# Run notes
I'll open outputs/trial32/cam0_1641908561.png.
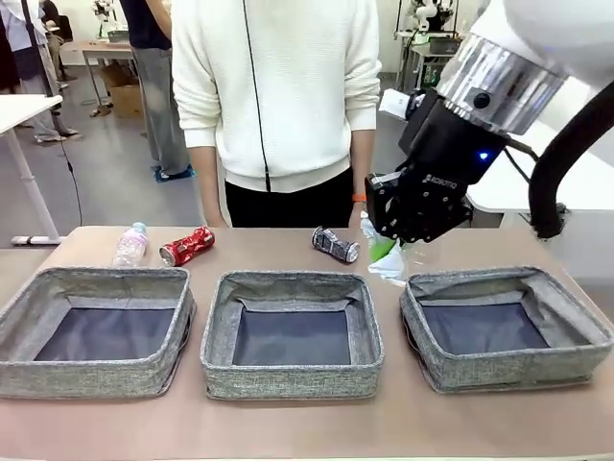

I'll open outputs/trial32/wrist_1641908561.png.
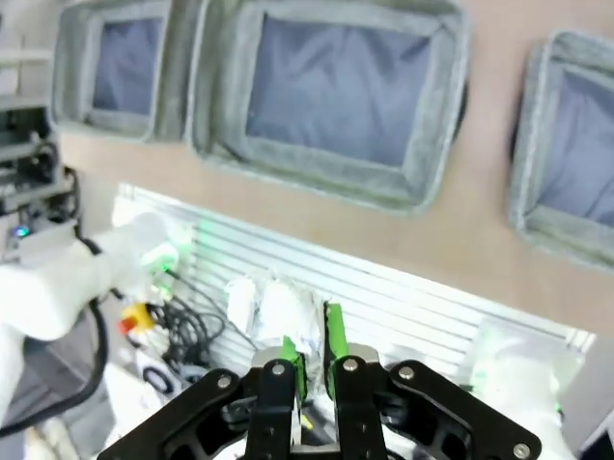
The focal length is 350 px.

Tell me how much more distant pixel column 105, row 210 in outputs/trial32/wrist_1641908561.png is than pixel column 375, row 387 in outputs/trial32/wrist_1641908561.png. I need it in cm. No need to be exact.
around 184cm
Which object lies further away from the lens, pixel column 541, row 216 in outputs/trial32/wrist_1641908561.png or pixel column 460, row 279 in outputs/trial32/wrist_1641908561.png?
pixel column 460, row 279 in outputs/trial32/wrist_1641908561.png
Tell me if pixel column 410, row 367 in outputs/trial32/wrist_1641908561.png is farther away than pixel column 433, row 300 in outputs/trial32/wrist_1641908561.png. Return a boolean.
false
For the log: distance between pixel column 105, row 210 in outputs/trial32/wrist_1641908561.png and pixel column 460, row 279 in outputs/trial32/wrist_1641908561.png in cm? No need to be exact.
around 210cm
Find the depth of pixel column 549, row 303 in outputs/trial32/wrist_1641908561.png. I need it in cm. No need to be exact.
around 37cm
